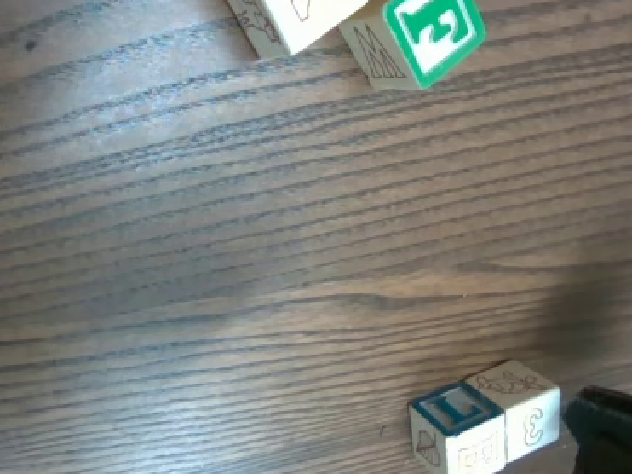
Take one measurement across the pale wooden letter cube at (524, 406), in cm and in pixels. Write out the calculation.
True span ≈ 3.9 cm
Opposite edges: (502, 365), (544, 443)
Span in the image = √((544 - 502)² + (443 - 365)²) = 89 px
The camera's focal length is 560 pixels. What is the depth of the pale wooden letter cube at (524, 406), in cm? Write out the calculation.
Distance from the camera = focal length · true span / span in the image = 560 · 3.9 / 89 = 24.5 cm
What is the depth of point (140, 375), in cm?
20.3
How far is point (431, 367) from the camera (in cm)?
25.4
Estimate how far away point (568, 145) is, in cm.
24.3
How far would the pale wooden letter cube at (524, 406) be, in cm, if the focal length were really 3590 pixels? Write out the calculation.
Distance from the camera = focal length · true span / span in the image = 3590 · 3.9 / 89 = 157.3 cm
